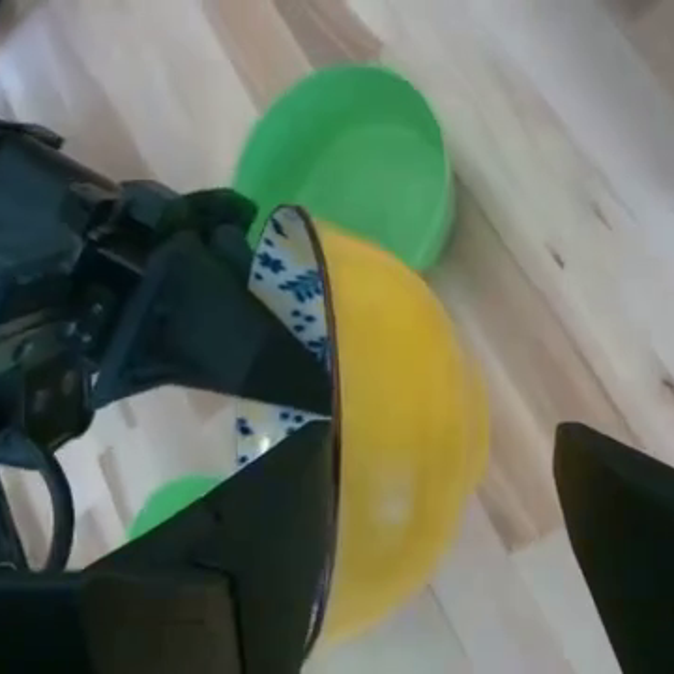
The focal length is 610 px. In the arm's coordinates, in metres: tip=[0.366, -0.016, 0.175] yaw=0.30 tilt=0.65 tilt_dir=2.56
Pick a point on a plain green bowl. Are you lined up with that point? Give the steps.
Plain green bowl: pixel (343, 152)
Spot straight below the gripper: (587, 432)
Offset right in the image ≈ -0.123 m
Offset up in the image ≈ 0.152 m
Image right, in the arm's axes = (cos(yaw), sin(yaw)) = (cos(0.30), sin(0.30)) = (0.955, 0.296)
Image up, in the arm's axes = (-sin(yaw), cos(yaw)) = (-0.296, 0.955)
Move = offset right · image right + offset up · image up = -0.123 · (0.955, 0.296) + 0.152 · (-0.296, 0.955) = (-0.162, 0.109) m
Target = tip + move = (0.366, -0.016) + (-0.162, 0.109) = (0.204, 0.093) m
Length of the move = √((-0.162)² + 0.109²) = 0.195 m
Lined up (within 0.02 m)? 0.195 ≥ 0.02, so no
